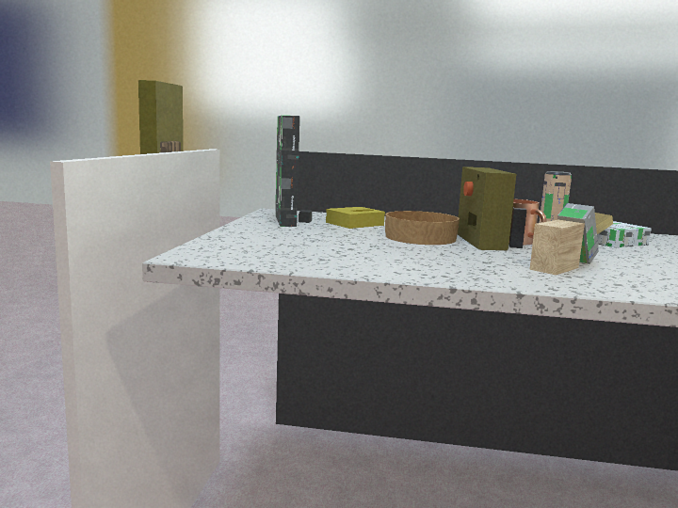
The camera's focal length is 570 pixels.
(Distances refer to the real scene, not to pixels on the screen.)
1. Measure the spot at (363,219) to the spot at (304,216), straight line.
0.131m
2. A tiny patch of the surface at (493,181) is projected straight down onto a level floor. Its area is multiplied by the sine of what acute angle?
0°
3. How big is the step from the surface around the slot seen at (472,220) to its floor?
0.015m
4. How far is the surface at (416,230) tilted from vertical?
3°
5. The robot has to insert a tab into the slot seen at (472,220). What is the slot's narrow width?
0.027m
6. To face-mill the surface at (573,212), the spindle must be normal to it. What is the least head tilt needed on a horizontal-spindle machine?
59°
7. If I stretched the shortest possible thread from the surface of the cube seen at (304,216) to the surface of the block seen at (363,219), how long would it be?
0.032m
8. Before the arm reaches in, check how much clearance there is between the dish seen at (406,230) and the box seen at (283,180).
0.185m
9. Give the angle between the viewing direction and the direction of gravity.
78°
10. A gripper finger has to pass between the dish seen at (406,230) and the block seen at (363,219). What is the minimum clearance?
0.071m
